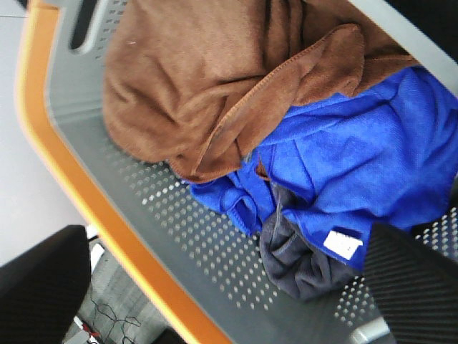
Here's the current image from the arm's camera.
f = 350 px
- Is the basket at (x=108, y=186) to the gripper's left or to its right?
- Left.
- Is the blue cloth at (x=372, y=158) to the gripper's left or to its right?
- Right.
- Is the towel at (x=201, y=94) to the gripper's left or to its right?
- Left.
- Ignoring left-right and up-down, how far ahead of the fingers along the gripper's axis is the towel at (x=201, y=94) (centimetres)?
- 24.2 centimetres.
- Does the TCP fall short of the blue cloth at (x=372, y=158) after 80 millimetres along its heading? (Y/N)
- Y.
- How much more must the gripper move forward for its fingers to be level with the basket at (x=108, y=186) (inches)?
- 8.7 inches.
